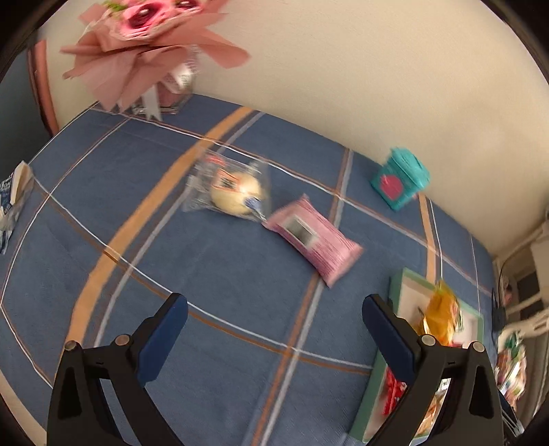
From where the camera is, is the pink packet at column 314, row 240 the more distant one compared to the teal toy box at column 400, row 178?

no

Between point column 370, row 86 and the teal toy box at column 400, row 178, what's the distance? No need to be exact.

20 centimeters

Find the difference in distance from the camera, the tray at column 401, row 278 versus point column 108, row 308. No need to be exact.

7 centimeters

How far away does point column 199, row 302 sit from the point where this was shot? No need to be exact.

20 centimeters

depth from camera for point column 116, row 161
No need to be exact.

25 centimeters

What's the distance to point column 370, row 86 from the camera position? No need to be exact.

30 centimeters

